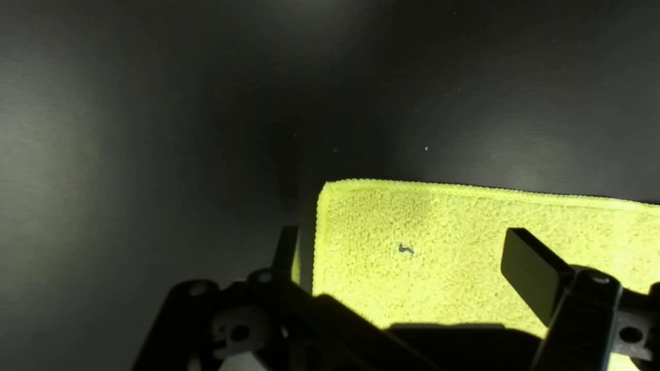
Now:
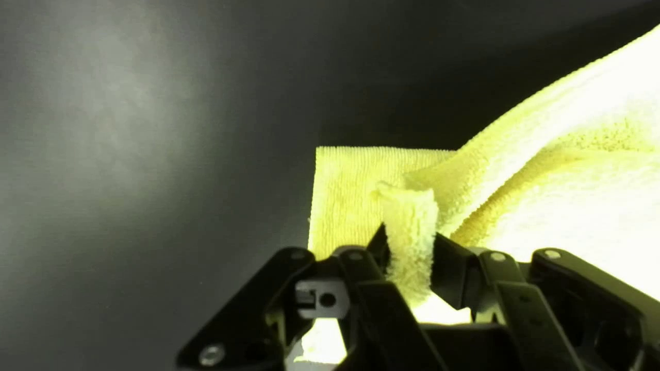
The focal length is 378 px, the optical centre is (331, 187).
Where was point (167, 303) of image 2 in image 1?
out of view
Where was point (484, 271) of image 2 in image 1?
on the gripper
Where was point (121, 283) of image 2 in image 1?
out of view
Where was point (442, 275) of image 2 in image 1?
on the gripper
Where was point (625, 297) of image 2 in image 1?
on the gripper
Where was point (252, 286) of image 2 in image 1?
on the gripper
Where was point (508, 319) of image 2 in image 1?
on the gripper
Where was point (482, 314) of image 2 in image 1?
on the gripper
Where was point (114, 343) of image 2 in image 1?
out of view
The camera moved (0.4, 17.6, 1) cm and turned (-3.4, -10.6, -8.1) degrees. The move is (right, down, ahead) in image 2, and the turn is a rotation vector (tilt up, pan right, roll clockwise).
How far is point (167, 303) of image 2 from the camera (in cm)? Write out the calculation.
Match in image 1: out of view, so can't triangulate
Estimated depth ≈ 26.6 cm
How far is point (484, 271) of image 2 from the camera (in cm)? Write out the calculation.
Match in image 1: it moves with the camera, so can't triangulate
Estimated depth ≈ 11.6 cm
